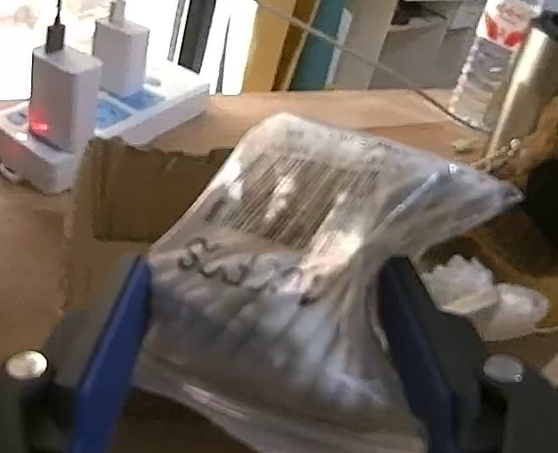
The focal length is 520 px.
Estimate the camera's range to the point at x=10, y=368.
0.075 m.
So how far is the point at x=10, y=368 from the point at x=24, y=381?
0.005 m.
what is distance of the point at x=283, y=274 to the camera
0.109 m.
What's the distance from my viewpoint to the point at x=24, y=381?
0.073 m.
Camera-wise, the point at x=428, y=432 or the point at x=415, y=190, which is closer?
The point at x=428, y=432.
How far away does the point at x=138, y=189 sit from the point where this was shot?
0.271 m.
